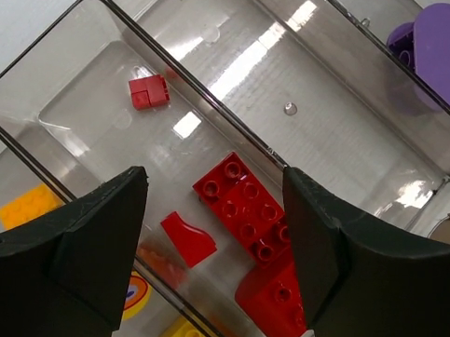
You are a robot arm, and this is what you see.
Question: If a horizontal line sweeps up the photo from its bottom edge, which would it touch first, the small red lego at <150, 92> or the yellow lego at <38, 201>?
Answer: the yellow lego

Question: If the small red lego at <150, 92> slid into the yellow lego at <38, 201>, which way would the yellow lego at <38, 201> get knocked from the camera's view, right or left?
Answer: left

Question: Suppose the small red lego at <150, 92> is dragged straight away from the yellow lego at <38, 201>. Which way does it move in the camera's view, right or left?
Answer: right

